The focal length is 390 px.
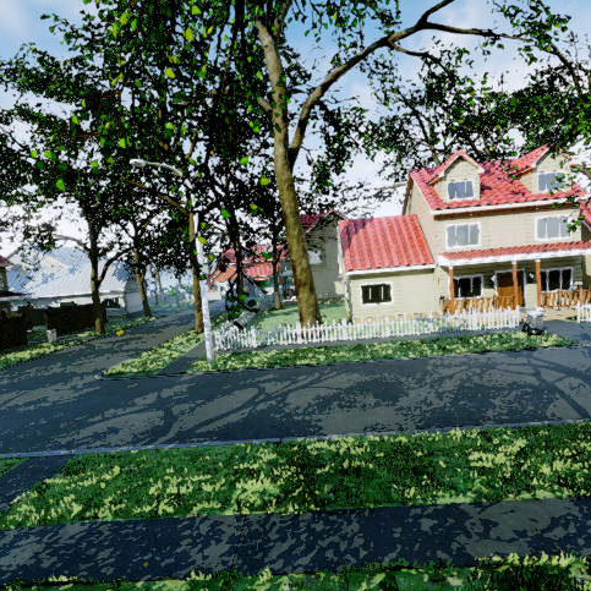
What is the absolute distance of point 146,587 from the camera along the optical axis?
480cm

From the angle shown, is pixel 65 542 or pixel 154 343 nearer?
pixel 65 542

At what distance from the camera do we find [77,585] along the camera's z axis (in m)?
4.95

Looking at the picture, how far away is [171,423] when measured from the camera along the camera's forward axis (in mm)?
10604

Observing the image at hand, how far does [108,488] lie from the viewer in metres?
7.28

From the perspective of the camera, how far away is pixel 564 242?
22078 mm

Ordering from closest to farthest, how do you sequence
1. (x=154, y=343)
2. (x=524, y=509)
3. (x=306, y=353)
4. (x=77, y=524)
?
(x=524, y=509) < (x=77, y=524) < (x=306, y=353) < (x=154, y=343)

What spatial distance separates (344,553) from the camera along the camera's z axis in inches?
200

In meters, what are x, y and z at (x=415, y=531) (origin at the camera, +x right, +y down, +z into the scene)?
(1.67, 3.29, 5.39)

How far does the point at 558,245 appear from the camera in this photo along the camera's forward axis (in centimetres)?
2154

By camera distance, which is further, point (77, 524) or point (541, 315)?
point (541, 315)

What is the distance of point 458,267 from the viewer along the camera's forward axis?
22.6 meters

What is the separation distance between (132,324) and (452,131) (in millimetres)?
46007

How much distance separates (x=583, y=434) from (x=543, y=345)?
28.3 feet

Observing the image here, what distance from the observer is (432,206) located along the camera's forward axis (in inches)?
876

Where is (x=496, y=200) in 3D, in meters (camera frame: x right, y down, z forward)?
(11.25, -5.33, 22.00)

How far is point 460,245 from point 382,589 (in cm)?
2098

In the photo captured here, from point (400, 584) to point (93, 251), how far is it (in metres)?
33.1

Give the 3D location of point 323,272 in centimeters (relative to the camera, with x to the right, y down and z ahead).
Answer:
(300, -242, 4144)

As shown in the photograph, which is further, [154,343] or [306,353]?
[154,343]

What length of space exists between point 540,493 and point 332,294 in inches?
1405

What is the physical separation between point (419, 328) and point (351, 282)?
503 cm

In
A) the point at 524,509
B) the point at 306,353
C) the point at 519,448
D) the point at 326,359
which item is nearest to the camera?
the point at 524,509
